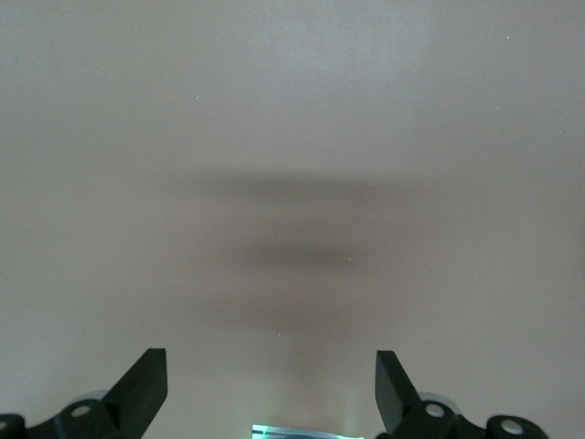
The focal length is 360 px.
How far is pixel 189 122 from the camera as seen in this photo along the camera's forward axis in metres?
0.451

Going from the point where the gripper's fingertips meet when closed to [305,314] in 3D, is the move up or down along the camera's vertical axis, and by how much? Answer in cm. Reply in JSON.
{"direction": "down", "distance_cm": 7.3}

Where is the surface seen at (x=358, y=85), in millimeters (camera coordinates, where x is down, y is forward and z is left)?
(-166, 424, -76)

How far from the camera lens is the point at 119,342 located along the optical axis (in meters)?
0.569

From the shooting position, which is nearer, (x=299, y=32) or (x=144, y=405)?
(x=144, y=405)

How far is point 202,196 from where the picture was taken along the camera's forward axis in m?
0.480

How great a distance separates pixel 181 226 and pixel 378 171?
0.916 ft

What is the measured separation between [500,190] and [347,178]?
0.644ft

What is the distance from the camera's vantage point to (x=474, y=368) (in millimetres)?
540

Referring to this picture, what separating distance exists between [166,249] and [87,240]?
12.0 centimetres

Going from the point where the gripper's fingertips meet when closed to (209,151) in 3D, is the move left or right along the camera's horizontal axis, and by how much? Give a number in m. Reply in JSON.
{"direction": "left", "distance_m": 0.101}

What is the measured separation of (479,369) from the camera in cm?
54.0

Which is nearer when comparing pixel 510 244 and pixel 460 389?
pixel 510 244

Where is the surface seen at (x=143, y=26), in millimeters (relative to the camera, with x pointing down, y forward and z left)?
(-235, 419, 181)

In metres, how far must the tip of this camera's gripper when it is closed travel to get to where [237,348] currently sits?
0.423

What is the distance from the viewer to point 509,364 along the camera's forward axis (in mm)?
533

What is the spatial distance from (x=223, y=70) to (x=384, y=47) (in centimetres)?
19.3

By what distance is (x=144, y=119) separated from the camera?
1.489ft

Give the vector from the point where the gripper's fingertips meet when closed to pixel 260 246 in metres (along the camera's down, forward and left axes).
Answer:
(-0.030, 0.332, 0.038)

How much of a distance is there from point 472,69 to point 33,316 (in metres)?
0.726

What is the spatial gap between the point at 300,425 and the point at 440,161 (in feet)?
1.586

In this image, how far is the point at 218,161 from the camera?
464mm

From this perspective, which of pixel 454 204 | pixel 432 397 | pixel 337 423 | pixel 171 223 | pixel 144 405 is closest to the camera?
pixel 144 405

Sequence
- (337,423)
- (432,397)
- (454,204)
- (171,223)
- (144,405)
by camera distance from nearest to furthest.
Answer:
(144,405) < (454,204) < (171,223) < (432,397) < (337,423)

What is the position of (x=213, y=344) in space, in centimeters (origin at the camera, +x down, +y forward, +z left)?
(19.1, 55.7, 12.9)

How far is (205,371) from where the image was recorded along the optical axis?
57.7 cm

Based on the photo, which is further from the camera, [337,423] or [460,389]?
[337,423]
